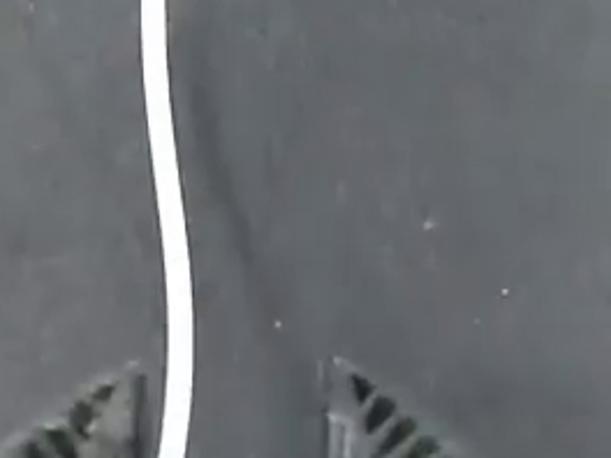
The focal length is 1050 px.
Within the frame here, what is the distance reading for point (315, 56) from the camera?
0.163 metres

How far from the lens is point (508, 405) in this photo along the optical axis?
0.547ft

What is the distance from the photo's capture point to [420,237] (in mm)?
165

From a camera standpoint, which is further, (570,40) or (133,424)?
(570,40)

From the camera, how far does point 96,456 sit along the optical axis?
0.110 metres

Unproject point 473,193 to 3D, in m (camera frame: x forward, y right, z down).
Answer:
(0.167, 0.026, -0.006)

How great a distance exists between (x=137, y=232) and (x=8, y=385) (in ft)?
0.096

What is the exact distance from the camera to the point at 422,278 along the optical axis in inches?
6.50

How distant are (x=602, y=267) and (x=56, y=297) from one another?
0.283ft

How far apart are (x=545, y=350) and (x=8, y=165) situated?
8.8cm

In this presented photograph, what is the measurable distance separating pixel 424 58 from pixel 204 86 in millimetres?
35

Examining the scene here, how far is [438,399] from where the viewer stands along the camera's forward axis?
0.540 feet

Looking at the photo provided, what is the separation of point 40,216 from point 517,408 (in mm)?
80

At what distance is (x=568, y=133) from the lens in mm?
171

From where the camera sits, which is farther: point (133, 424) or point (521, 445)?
point (521, 445)

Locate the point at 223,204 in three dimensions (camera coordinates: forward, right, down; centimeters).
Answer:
(15.9, -1.3, -0.4)

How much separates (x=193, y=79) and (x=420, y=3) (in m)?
0.038

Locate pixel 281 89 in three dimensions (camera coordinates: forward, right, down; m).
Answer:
(0.162, -0.004, -0.022)

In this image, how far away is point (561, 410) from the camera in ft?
0.553

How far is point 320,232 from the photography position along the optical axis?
162mm
